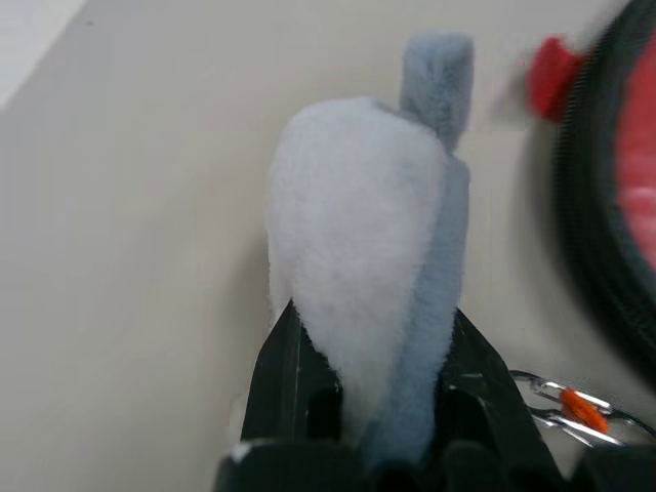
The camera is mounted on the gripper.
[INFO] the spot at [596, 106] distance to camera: 14.3 cm
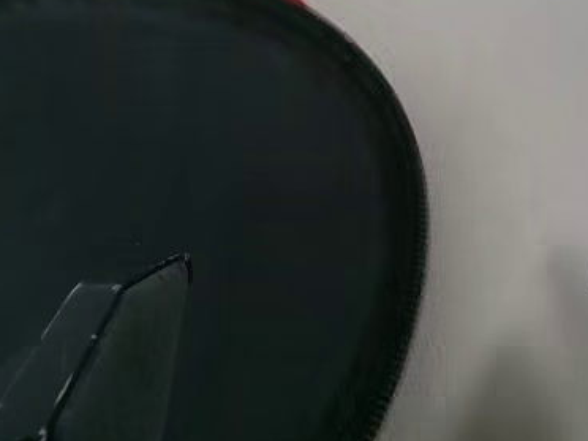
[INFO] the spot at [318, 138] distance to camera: 16.2 cm
